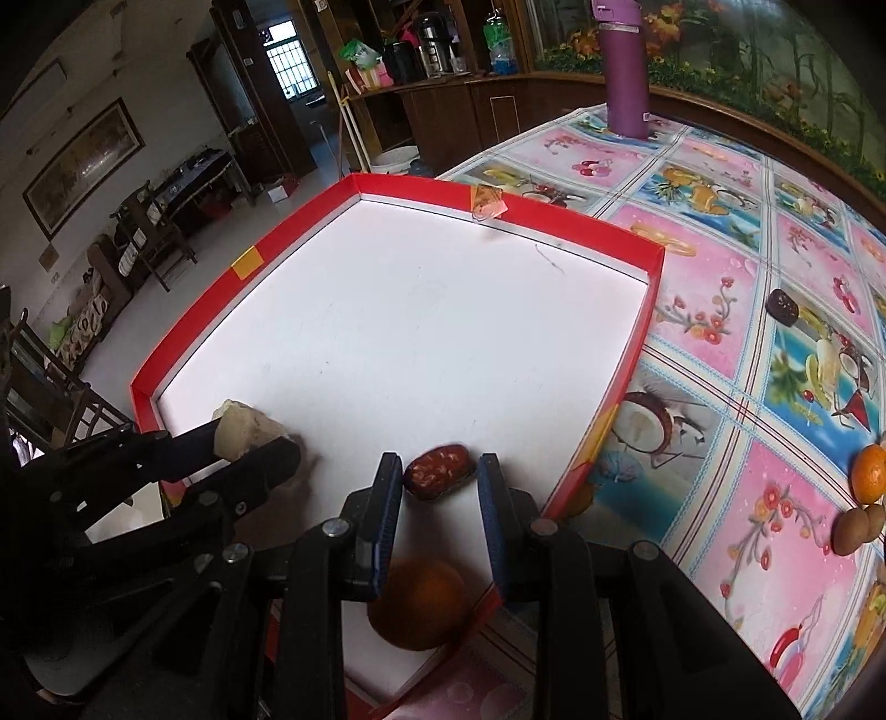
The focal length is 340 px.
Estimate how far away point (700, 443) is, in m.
0.12
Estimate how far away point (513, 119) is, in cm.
109.1
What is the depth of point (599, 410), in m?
0.14
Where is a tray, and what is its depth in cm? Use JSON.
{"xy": [632, 352], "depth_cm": 12.7}
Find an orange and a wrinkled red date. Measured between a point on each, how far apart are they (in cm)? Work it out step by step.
Orange: at (418, 603), depth ≈ 8.2 cm
Wrinkled red date: at (440, 476), depth ≈ 12.0 cm
Gap in the image plane ≈ 3.0 cm
Depth gap = 12.0 − 8.2 = 3.8 cm
Straight-line distance = √(gap in the image plane² + depth gap²) = √(3.0² + 3.8²) = 4.8 cm
